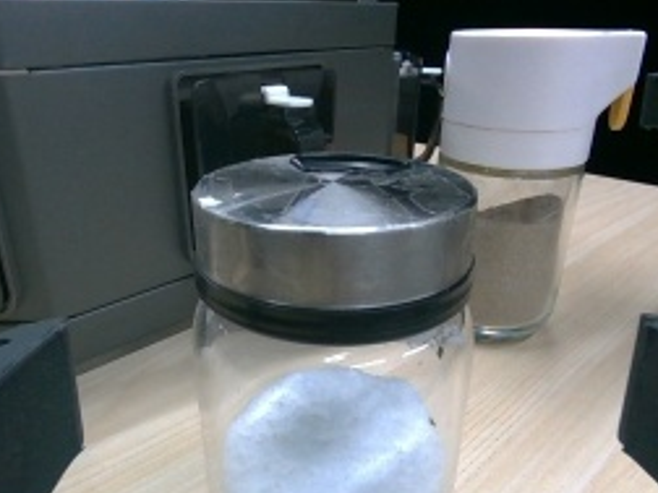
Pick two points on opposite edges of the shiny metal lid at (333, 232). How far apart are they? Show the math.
Physical span ≈ 4.9 cm
Endpoints: (194, 232), (471, 232)
Span in pixels = 471 - 194 = 277 px
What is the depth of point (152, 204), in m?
0.225
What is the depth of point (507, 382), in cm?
23.4
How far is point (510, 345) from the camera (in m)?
0.260
